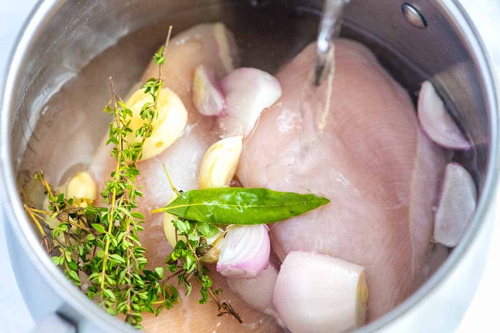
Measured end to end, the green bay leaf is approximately 92 mm.
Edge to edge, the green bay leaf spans 19 mm.
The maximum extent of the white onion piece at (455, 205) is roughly 44 mm.
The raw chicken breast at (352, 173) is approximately 108 mm in width.
